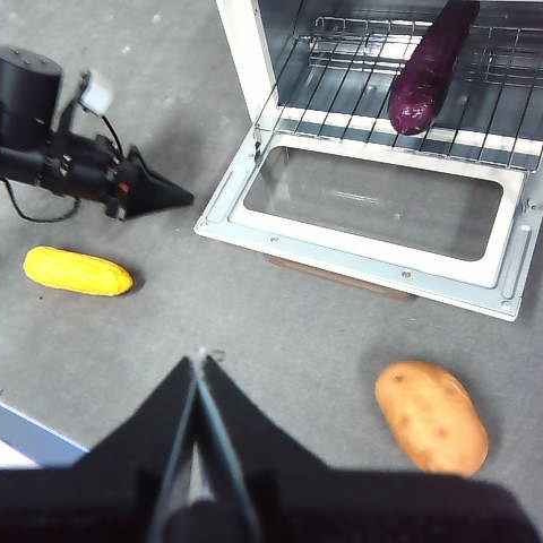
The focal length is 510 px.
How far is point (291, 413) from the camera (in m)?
0.448
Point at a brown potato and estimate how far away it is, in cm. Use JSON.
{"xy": [430, 416], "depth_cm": 36.5}
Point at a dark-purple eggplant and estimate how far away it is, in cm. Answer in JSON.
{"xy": [433, 65], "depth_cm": 42.6}
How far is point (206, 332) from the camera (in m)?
0.506
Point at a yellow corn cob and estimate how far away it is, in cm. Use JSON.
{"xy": [78, 272], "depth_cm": 53.4}
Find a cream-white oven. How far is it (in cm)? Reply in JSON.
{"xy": [235, 45], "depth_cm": 48.3}
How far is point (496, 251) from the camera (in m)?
0.442
